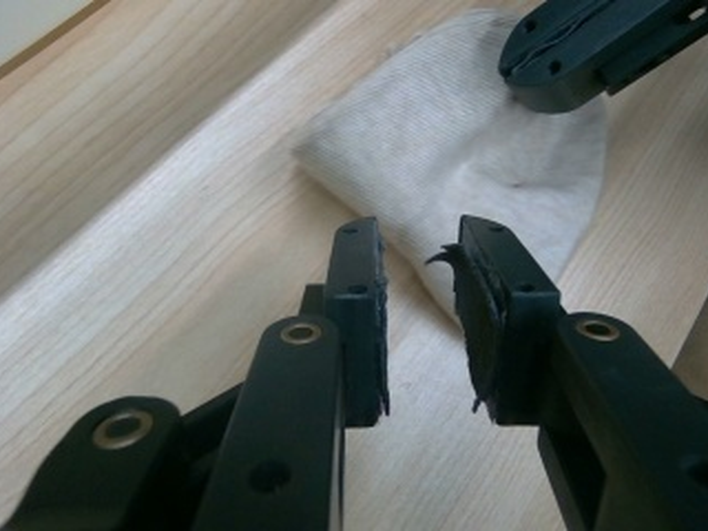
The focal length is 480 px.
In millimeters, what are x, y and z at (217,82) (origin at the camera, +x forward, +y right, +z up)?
(148, -41, 55)

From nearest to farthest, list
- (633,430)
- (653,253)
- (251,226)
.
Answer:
(633,430) → (251,226) → (653,253)

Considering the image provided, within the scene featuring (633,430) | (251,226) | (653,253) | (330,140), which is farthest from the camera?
(653,253)

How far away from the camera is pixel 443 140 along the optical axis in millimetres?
127

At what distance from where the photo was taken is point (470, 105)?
0.424 feet

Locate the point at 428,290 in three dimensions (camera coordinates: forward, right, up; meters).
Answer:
(0.144, 0.022, -0.008)

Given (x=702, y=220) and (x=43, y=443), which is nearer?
(x=43, y=443)

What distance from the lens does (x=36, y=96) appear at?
13.6cm

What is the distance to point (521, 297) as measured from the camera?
0.07m

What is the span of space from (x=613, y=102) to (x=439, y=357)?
122mm

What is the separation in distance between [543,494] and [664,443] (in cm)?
10.7

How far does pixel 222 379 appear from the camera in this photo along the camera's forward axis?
13.1 centimetres

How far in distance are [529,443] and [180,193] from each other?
128mm

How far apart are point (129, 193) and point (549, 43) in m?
0.12

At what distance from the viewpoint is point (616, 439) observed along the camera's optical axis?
0.173 ft

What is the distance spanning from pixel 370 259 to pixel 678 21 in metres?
0.09

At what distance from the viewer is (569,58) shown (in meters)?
0.10

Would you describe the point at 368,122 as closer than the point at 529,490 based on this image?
Yes

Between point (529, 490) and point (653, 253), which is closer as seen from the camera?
point (529, 490)

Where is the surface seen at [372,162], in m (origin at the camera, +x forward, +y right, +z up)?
(0.122, 0.005, 0.026)

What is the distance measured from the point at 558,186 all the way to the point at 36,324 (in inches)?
5.94

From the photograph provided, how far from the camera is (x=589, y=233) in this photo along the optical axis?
16.4cm

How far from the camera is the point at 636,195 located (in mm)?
172
